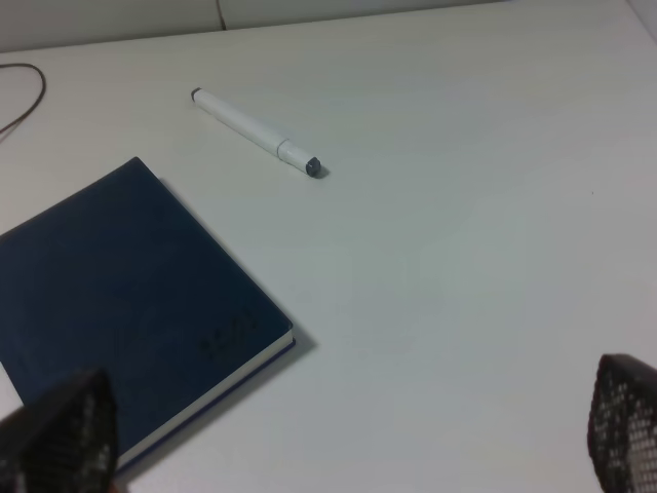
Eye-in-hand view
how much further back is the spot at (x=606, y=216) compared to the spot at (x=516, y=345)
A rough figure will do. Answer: I'd say 67 mm.
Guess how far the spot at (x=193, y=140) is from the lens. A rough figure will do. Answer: It's about 564 mm away.
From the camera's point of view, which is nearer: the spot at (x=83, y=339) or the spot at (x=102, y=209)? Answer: The spot at (x=83, y=339).
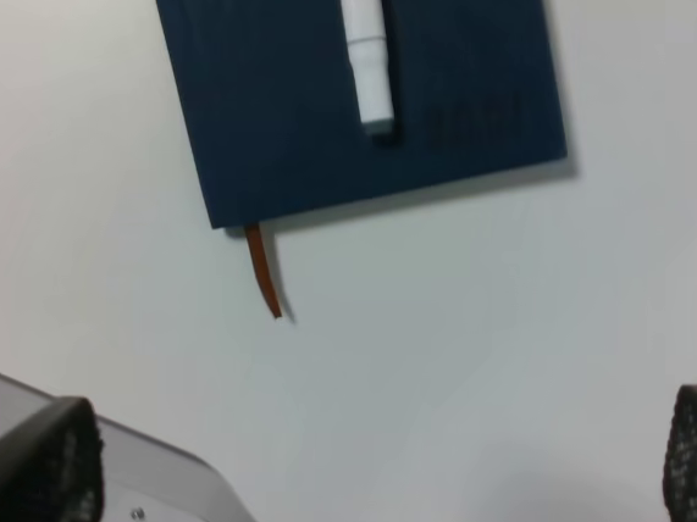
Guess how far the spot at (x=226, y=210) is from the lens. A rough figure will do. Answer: It's about 330 mm away.
